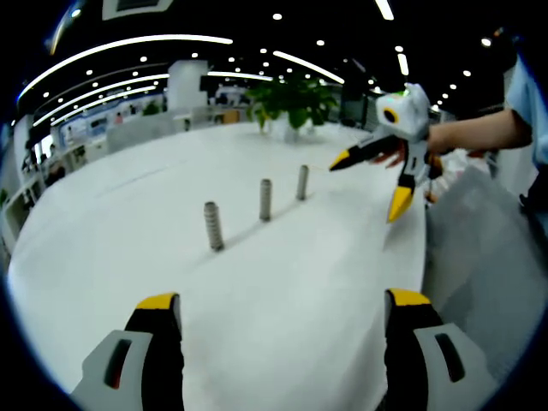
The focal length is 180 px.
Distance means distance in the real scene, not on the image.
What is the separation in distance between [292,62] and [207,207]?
20.109 feet

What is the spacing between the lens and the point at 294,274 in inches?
6.92

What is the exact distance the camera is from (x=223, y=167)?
415mm

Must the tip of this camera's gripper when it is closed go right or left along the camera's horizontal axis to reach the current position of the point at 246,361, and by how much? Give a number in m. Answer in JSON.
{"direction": "left", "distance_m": 0.028}

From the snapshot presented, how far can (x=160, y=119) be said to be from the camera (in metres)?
0.809

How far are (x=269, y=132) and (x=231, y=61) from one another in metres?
5.516

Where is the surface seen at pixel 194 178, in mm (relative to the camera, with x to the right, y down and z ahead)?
(-180, -66, 355)

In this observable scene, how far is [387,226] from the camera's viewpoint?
25.1cm

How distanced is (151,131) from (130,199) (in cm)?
79.3

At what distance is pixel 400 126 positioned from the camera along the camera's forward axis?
0.196m

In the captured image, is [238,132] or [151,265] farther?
[238,132]

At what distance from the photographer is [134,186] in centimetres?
32.0

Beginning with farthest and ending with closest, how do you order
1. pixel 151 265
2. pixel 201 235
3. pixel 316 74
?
pixel 316 74 > pixel 201 235 > pixel 151 265

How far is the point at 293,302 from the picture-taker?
148 millimetres

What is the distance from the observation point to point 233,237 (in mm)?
216

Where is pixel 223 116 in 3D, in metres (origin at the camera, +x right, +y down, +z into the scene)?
(-1.234, -2.090, 3.550)

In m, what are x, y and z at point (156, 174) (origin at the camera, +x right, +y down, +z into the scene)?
(-0.309, -0.089, 0.376)

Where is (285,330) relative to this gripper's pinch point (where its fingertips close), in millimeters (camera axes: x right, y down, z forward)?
(2, 39, 9)

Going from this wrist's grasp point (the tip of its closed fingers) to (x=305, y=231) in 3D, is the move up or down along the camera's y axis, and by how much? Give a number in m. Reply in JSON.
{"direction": "up", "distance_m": 0.030}

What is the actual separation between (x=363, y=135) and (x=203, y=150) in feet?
3.814

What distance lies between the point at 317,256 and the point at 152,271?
187 millimetres

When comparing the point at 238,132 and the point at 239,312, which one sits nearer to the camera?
the point at 239,312

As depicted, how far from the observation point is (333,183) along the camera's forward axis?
1.215 ft

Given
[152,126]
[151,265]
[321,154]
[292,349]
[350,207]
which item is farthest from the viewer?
[152,126]

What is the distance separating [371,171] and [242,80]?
6.011m

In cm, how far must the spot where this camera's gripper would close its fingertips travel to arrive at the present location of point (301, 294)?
4.8
